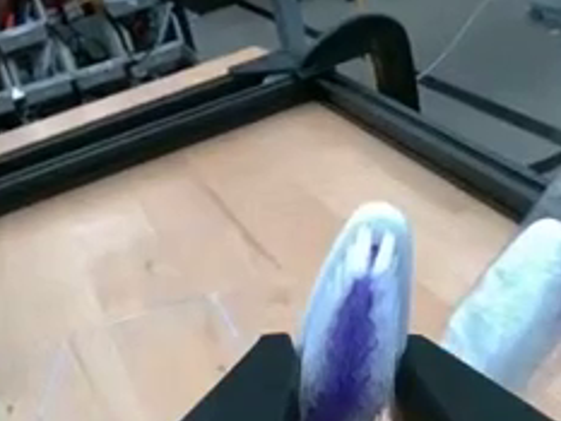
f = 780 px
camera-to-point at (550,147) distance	222 centimetres
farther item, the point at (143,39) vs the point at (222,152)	the point at (143,39)
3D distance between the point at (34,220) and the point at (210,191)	13 centimetres
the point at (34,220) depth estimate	53 centimetres
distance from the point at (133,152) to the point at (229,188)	10 centimetres
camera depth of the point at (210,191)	51 centimetres
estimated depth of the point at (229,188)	51 centimetres
